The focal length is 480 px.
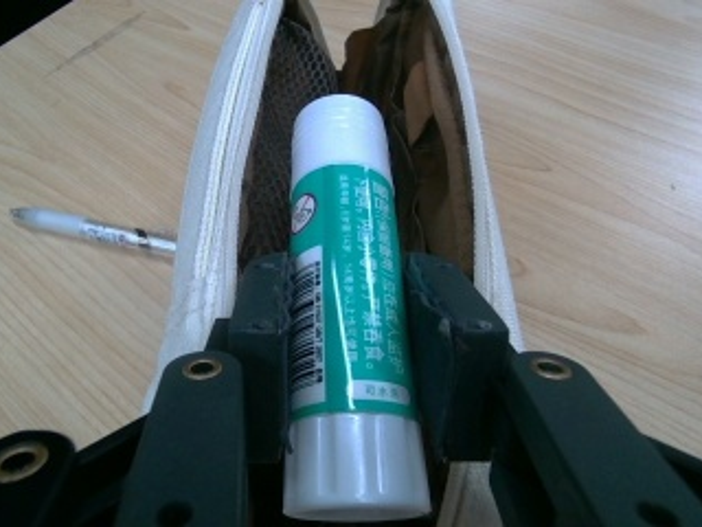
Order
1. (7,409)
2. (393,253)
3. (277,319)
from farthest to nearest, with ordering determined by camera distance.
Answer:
(7,409)
(393,253)
(277,319)

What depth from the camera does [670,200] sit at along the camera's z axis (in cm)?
24.1

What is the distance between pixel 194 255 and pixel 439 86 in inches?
3.46

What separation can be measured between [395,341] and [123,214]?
0.716ft

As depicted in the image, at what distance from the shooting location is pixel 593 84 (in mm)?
286

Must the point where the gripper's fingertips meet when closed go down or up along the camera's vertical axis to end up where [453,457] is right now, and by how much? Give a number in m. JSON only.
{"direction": "down", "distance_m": 0.025}

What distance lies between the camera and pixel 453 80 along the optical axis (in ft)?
0.46

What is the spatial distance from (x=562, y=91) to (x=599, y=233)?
10.0cm

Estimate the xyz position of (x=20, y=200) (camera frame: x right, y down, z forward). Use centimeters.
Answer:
(-19.6, -3.7, 26.6)

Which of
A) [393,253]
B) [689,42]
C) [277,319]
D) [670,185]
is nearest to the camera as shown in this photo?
[277,319]

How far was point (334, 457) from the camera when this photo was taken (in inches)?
3.07

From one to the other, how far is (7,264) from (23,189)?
5.5 cm

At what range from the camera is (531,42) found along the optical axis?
0.31 m

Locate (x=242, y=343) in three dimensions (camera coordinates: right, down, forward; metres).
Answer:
(-0.016, 0.012, 0.070)

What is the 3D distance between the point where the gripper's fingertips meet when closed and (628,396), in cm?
14.2

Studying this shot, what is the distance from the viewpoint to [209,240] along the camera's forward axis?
9.3cm

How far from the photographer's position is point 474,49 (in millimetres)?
311

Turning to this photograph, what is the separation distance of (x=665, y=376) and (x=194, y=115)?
0.28m

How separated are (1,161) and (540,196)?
0.32 metres

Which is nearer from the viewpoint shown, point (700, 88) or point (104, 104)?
point (700, 88)

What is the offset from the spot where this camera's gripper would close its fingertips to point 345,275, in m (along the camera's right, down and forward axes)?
(0.000, -0.004, -0.021)

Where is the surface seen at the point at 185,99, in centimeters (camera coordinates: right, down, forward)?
(-10.9, -10.7, 30.3)

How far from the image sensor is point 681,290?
0.709 feet

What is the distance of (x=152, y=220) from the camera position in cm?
25.2

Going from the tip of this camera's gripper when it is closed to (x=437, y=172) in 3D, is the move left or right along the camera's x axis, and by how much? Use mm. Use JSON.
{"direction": "right", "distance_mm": 26}

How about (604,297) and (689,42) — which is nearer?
(604,297)

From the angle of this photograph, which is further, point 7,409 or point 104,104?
point 104,104
